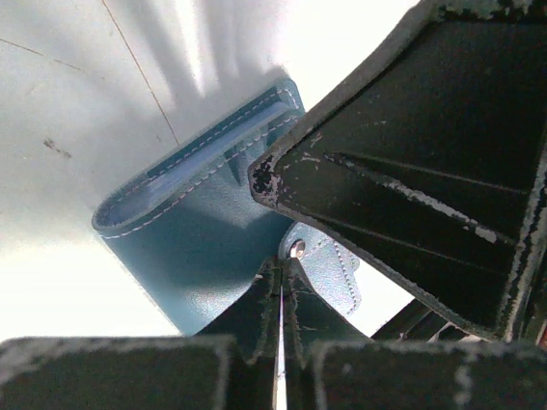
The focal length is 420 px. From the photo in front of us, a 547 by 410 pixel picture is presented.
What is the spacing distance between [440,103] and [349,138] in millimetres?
23

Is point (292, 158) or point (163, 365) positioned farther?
point (292, 158)

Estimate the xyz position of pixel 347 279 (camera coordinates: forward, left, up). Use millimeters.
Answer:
(169, -31, -31)

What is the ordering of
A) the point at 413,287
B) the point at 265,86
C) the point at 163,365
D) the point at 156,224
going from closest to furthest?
the point at 163,365
the point at 413,287
the point at 156,224
the point at 265,86

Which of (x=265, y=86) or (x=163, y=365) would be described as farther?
(x=265, y=86)

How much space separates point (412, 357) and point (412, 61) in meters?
0.059

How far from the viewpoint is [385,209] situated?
97 mm

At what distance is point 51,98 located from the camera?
0.347 feet

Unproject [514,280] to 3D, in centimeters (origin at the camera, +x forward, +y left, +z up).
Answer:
(7.0, -4.2, -1.3)

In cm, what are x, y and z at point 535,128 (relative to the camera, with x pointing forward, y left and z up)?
(6.6, -4.3, 1.2)

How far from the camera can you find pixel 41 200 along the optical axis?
11.4cm

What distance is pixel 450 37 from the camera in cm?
6.8

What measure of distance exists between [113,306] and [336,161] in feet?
0.295

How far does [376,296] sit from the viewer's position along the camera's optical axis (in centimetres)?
23.1

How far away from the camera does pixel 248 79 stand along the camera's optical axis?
0.441ft

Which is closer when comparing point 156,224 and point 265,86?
point 156,224

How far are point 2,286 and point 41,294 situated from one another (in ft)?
0.035

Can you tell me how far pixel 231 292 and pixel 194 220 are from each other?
0.033 metres

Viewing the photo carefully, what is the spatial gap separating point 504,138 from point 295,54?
8.6 cm

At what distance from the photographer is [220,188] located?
123 mm

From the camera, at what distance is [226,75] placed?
13.0 cm

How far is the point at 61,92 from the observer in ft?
0.350

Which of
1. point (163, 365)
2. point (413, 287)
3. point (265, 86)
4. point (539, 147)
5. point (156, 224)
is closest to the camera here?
point (163, 365)
